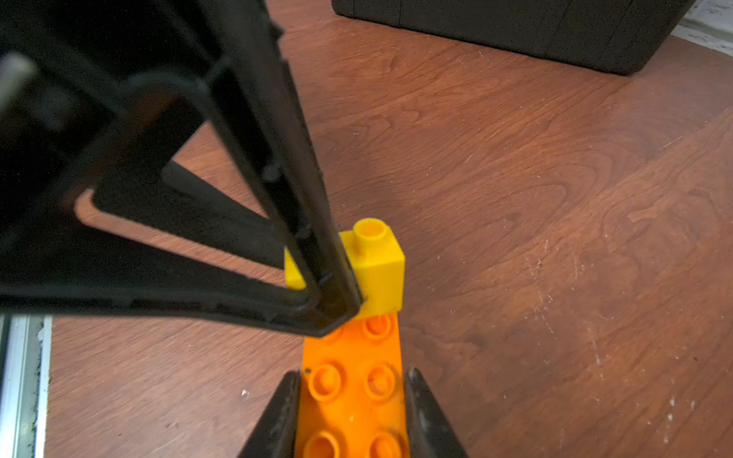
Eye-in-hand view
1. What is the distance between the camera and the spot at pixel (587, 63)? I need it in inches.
Its depth is about 13 inches.
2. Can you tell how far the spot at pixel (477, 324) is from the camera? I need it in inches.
It's about 6 inches away.
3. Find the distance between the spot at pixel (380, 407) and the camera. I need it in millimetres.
The camera is 86 millimetres from the spot at pixel (380, 407).
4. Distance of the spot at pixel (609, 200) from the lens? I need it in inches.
The camera is 9 inches from the spot at pixel (609, 200).
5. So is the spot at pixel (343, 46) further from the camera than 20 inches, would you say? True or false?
false
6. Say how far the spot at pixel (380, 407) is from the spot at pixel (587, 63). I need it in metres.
Best guess: 0.42 metres.
